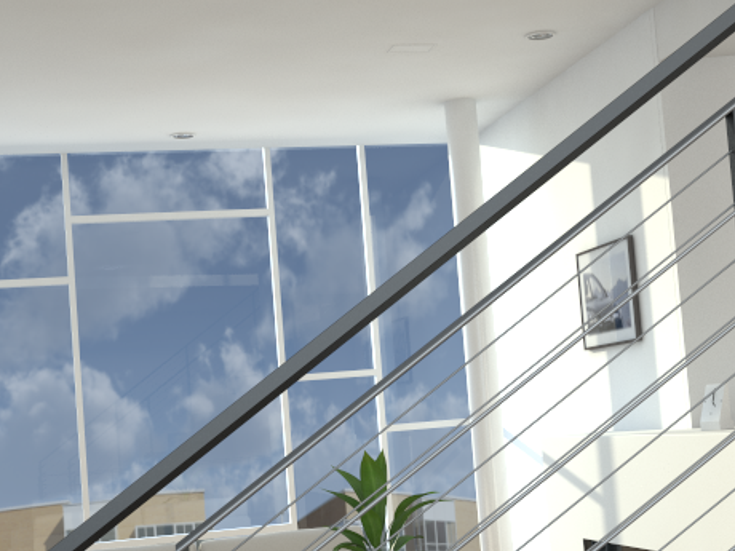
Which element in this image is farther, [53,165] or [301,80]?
[53,165]

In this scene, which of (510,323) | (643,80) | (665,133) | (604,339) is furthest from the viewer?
(510,323)

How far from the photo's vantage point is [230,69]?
18.7 feet

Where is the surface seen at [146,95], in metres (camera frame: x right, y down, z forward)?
(-0.93, -0.76, 6.04)

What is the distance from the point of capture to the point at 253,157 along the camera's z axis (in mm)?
7354

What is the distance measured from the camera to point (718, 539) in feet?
13.8

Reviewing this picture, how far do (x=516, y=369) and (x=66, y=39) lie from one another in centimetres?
287

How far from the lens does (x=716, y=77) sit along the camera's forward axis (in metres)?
5.18

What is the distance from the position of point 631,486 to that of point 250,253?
3003mm

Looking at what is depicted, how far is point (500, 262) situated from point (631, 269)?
168 centimetres

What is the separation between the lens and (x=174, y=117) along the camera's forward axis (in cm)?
650

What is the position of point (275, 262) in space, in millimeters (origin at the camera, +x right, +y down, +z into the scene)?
(-466, -64, 7286)

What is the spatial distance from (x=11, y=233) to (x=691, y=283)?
11.5 feet

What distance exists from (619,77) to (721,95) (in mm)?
506

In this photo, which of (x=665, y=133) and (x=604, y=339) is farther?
(x=604, y=339)

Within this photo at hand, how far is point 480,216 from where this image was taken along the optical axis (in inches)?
35.3

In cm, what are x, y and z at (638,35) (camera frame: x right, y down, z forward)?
(103, -91, 535)

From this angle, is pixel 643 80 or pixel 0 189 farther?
pixel 0 189

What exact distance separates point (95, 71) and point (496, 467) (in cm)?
244

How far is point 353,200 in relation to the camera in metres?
7.44

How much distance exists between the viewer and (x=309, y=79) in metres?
5.96

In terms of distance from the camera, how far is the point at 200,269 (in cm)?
723

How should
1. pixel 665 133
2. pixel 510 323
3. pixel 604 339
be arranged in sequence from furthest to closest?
pixel 510 323 → pixel 604 339 → pixel 665 133
